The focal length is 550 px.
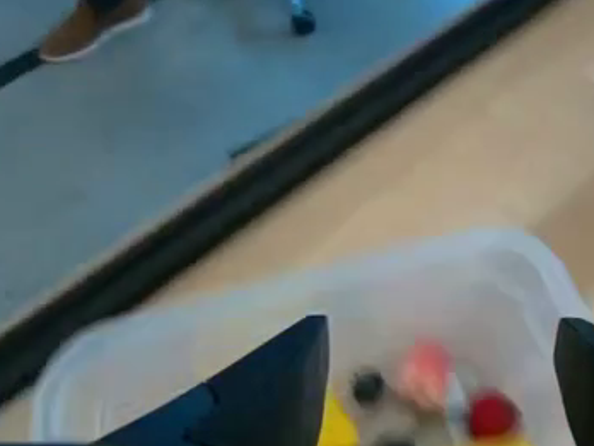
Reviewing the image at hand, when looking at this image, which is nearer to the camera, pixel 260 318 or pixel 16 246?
pixel 260 318

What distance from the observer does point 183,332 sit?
27.9 cm

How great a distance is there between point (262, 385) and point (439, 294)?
21.0 centimetres

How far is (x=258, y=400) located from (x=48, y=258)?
4.084ft

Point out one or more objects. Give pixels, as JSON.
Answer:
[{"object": "tub", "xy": [284, 320]}]

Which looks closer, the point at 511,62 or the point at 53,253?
the point at 511,62

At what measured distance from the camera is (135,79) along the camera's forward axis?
1431 millimetres

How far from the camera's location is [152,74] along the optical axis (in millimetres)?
1434

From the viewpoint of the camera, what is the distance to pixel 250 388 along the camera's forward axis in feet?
0.248

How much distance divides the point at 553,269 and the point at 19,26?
1.652 m

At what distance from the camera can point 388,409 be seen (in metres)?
0.246

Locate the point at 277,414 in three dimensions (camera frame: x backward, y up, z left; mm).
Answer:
(-75, -26, 2)

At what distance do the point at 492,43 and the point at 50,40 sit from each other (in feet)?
4.630

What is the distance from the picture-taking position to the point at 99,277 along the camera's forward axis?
11.59 inches

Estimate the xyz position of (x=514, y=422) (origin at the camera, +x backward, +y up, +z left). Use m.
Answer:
(-0.226, -0.087, -0.095)

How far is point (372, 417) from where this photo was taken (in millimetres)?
245

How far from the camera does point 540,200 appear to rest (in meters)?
0.290

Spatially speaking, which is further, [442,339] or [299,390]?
[442,339]
